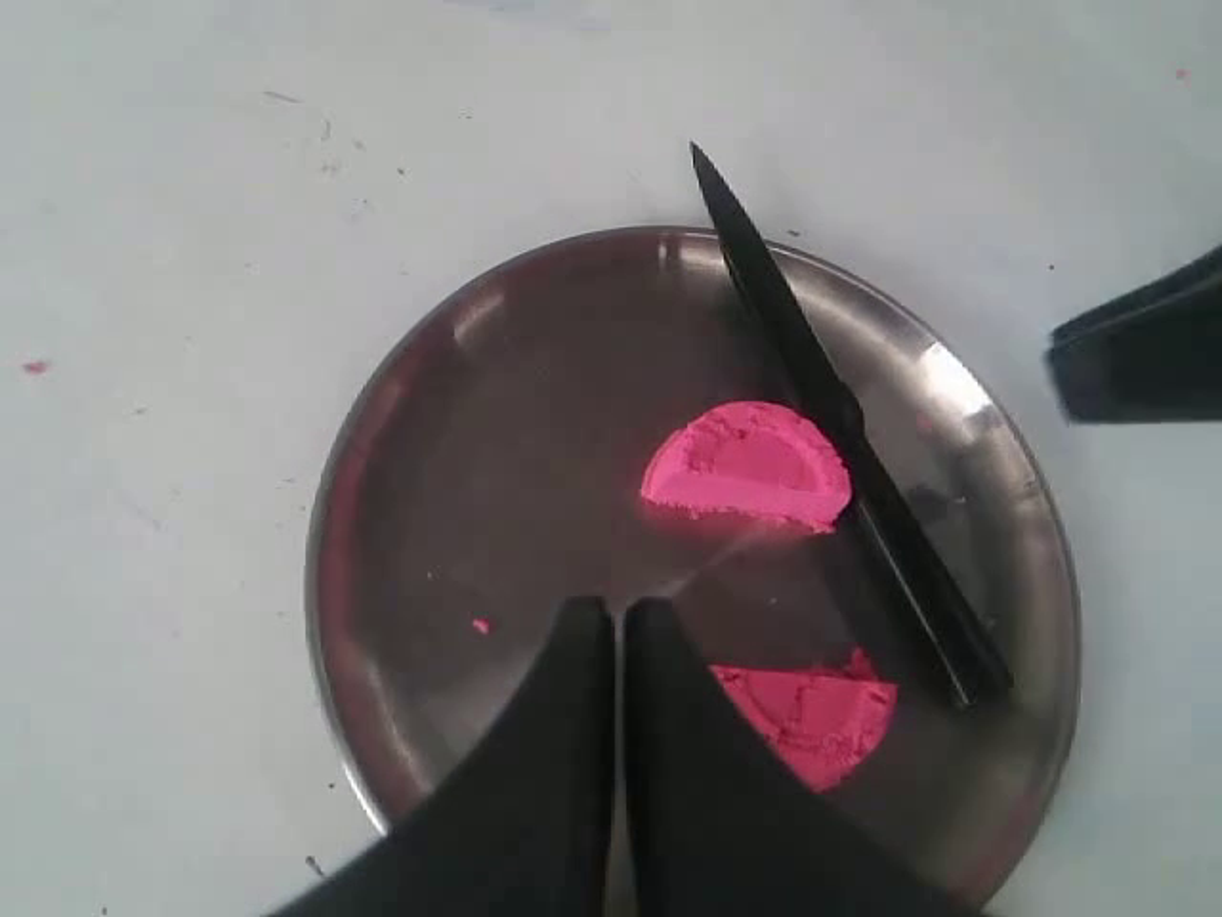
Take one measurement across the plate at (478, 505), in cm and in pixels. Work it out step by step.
Physical span ≈ 26.4 cm
Opposite edges: (318, 501), (1076, 594)
Apparent span = √((1076 − 318)² + (594 − 501)²) = 764 px
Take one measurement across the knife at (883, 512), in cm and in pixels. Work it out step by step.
Physical span ≈ 22.4 cm
Opposite edges: (701, 191), (988, 698)
Apparent span = √((988 − 701)² + (698 − 191)²) = 583 px
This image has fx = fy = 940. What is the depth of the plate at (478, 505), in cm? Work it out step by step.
Depth = focal length × physical span ÷ apparent span = 940 × 26.4 ÷ 764 = 32.5 cm
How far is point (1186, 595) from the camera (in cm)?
35.4
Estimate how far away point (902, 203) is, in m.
0.419
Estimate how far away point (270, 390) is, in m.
0.334
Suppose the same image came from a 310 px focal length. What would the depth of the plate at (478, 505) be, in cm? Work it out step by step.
Depth = focal length × physical span ÷ apparent span = 310 × 26.4 ÷ 764 = 10.7 cm
